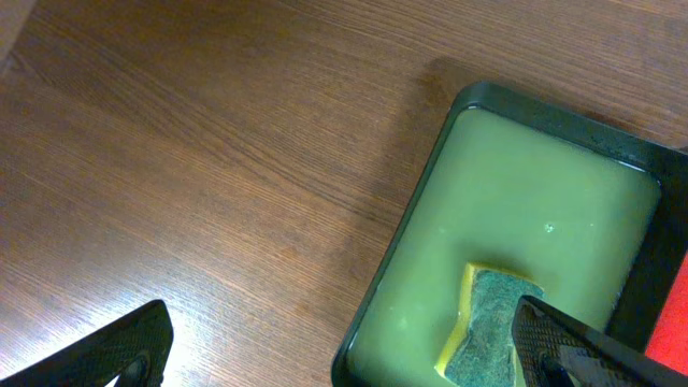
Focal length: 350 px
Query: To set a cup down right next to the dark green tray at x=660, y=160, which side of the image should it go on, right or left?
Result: right
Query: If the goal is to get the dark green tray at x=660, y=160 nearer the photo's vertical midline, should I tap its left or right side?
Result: right
